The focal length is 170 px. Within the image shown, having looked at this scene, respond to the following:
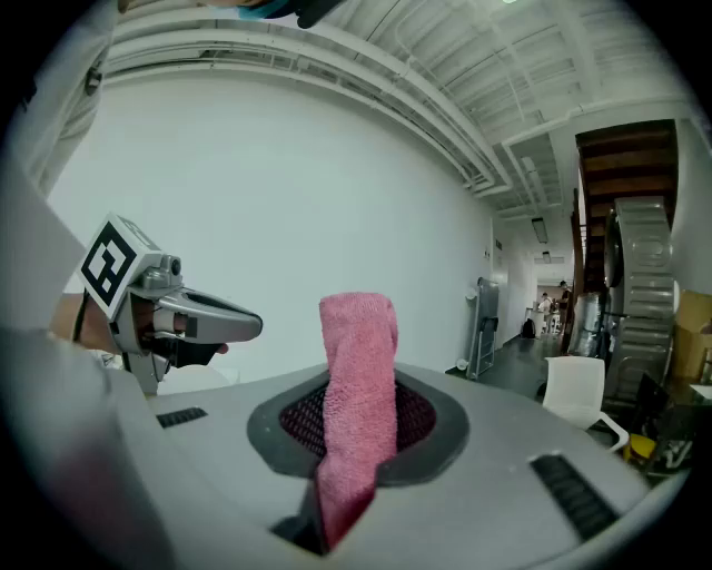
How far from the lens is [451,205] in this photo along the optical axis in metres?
1.54

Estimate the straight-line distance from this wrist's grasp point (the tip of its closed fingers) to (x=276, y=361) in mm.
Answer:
872

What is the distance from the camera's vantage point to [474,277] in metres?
1.80

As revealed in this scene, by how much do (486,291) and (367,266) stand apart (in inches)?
57.56

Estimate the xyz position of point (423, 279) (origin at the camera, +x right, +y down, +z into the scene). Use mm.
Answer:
(515, -5, 1317)

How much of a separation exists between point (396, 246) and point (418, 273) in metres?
0.30

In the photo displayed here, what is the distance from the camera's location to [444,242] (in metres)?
1.47

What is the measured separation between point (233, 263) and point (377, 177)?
3.468ft

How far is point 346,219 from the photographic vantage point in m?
0.97

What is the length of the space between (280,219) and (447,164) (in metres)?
1.89

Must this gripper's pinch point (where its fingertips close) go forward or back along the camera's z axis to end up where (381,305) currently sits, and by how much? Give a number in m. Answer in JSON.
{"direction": "back", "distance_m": 0.020}

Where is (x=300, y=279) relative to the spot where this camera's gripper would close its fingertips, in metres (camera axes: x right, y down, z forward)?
(-0.299, -0.056, 0.735)

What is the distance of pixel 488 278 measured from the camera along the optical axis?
6.661 ft

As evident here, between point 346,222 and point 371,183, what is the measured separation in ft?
1.20

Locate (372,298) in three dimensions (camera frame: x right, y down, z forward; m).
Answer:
(0.007, 0.010, 0.091)

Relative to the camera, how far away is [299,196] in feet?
2.71

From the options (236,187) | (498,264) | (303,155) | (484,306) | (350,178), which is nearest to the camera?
(236,187)

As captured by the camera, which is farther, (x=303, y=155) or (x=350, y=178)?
(x=350, y=178)

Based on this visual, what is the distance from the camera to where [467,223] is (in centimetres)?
171.5

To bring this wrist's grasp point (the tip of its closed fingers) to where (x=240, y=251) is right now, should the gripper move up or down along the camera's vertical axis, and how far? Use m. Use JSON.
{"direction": "up", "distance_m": 0.193}

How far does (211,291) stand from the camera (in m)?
0.62

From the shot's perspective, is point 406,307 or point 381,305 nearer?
point 381,305

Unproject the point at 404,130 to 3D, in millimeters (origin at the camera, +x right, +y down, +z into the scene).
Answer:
(416, -1408, 1239)

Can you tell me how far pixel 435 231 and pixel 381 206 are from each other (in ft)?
2.02

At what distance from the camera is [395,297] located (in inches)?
46.09

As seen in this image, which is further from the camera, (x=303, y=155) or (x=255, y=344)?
(x=303, y=155)

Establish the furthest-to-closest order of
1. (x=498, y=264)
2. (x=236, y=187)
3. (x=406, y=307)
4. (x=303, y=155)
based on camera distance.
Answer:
(x=498, y=264)
(x=406, y=307)
(x=303, y=155)
(x=236, y=187)
